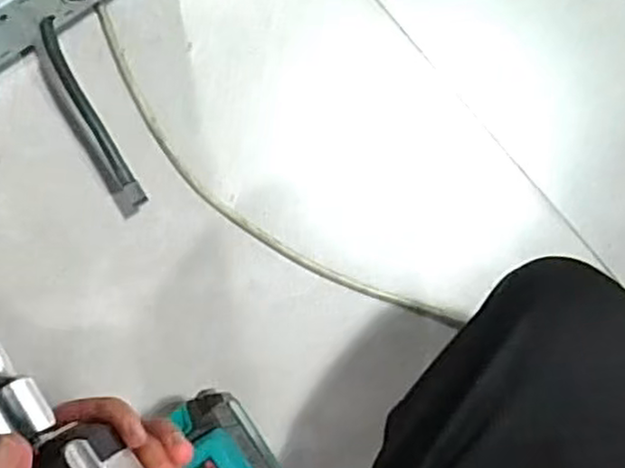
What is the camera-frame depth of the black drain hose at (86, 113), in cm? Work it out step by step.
Edges: (39, 28), (137, 210)
Physical span across the view ~ 16.5 cm
Span in pixels = sqrt((137 - 39)**2 + (210 - 28)**2) = 207 px
Focal length ~ 700 px
Depth = focal length * physical span / span in pixels = 700 * 16.5 / 207 = 55.8 cm
